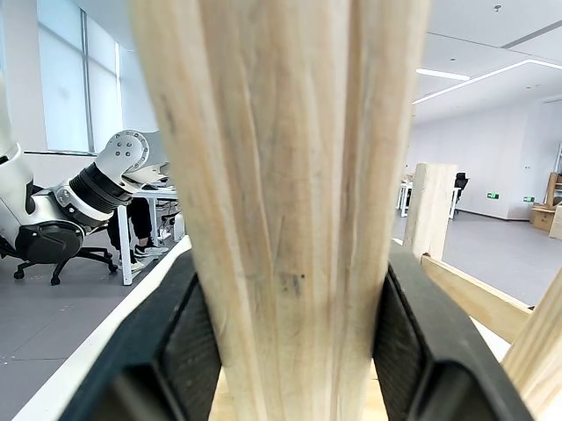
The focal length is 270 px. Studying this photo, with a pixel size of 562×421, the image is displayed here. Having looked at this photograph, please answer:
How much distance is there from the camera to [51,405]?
0.746 ft

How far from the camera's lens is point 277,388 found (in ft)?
0.258

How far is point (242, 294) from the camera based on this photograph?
0.064m

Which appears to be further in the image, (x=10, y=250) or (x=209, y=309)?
(x=10, y=250)

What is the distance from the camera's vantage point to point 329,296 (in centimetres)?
6.4

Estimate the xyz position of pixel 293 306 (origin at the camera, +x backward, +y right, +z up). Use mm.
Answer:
(-65, 0, -20)

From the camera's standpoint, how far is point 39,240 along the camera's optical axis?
0.301 metres

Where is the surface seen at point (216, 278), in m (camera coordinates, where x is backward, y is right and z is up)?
(-0.062, -0.018, -0.013)

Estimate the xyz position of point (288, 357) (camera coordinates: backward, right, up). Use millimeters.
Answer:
(-73, -1, -37)

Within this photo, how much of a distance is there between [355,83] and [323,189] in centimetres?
2.1

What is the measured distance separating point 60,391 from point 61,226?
0.175m

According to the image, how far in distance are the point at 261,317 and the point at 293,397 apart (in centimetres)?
3.4

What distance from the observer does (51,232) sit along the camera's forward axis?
30.5 centimetres

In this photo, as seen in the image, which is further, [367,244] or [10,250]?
[10,250]

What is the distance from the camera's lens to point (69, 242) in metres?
0.320

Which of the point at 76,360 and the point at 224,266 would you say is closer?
the point at 224,266

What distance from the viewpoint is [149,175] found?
34.5cm

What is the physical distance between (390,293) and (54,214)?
0.394m

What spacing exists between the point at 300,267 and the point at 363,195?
2.1 cm

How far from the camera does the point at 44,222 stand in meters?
0.302
